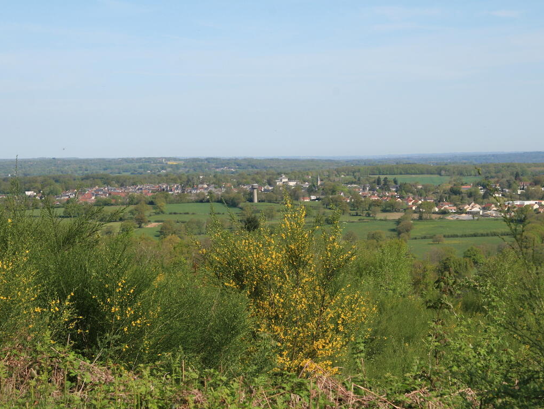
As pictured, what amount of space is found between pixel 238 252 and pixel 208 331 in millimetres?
4299

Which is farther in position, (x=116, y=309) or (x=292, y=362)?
(x=292, y=362)

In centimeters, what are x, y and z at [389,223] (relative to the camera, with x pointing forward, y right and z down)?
(7242, 1658, 271)

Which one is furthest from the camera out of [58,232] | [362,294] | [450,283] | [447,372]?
[362,294]

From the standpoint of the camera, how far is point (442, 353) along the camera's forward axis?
29.5 feet

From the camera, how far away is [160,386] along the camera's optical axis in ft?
21.4

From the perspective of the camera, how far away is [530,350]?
16.9 feet

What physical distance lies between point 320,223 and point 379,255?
21.6 m

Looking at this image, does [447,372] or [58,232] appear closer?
[447,372]

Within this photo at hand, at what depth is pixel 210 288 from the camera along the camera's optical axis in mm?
12268

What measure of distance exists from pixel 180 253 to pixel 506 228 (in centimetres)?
3567

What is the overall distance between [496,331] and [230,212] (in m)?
9.06

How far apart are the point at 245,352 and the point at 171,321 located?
2.19 meters

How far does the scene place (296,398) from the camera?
21.7ft

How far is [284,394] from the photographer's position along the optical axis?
6.68 meters

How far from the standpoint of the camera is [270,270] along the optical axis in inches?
540

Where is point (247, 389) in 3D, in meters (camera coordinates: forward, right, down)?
(6.82, -0.33, 2.48)

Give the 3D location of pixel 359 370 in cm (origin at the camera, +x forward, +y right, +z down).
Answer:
(1346, 231, 437)

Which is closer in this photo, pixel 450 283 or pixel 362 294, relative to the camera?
pixel 450 283

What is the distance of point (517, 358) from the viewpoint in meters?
6.37

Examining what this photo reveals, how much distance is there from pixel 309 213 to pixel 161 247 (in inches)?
1031

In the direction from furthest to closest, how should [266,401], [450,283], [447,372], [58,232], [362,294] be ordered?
[362,294] > [58,232] > [450,283] > [447,372] > [266,401]

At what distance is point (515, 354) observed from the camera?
23.1 feet
